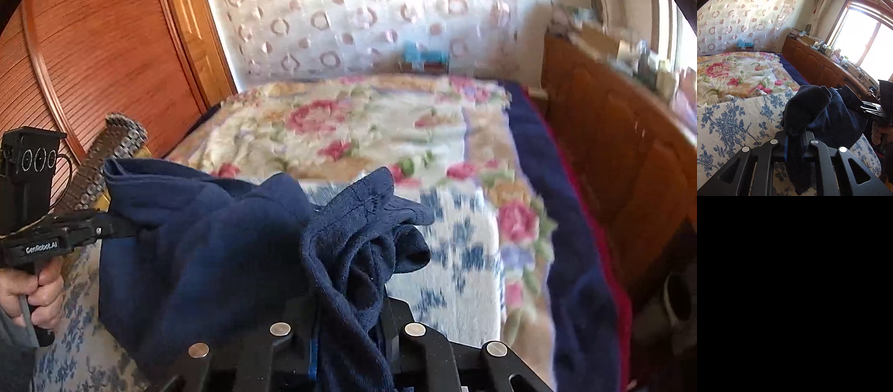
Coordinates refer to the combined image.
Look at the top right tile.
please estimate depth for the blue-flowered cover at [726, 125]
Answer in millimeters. approx. 135 millimeters
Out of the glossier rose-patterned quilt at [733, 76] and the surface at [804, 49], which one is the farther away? the surface at [804, 49]
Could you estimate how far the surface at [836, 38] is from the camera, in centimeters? approx. 139.7 centimeters
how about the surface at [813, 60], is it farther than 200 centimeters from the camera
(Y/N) N
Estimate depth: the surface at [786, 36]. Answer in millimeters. approx. 1668 millimeters
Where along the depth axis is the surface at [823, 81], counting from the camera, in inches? approx. 52.4 inches
